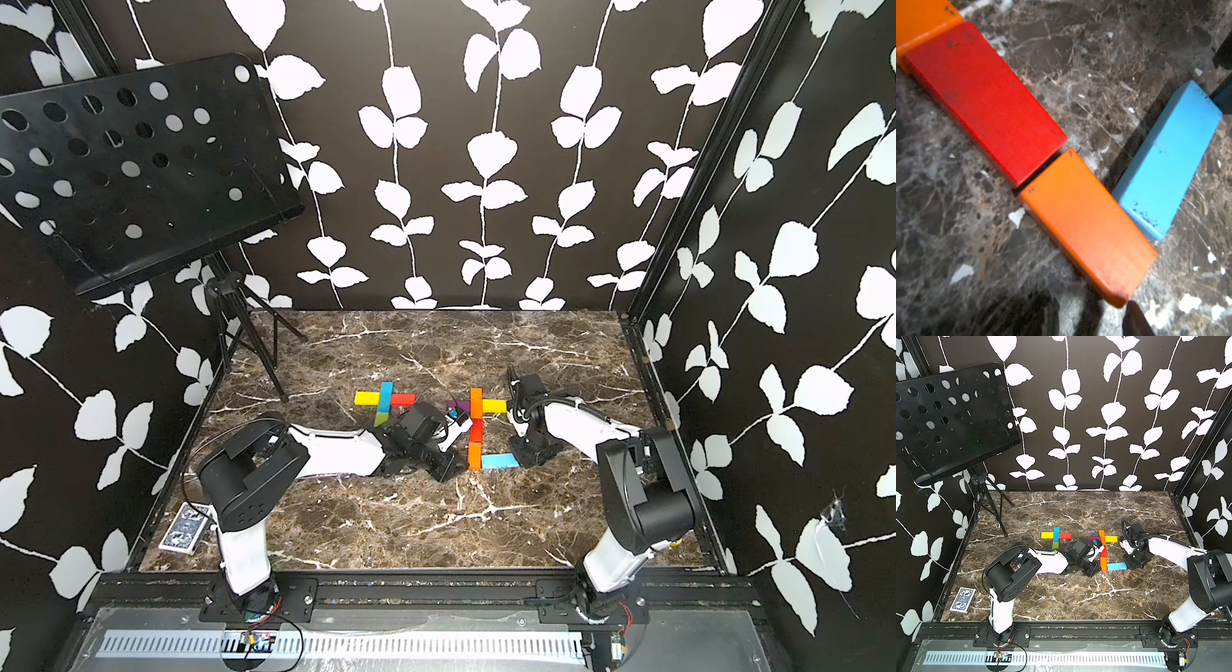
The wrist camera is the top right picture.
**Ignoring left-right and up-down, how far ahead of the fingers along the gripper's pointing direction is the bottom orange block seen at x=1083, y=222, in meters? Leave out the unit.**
0.015

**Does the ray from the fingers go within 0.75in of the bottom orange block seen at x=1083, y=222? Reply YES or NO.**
NO

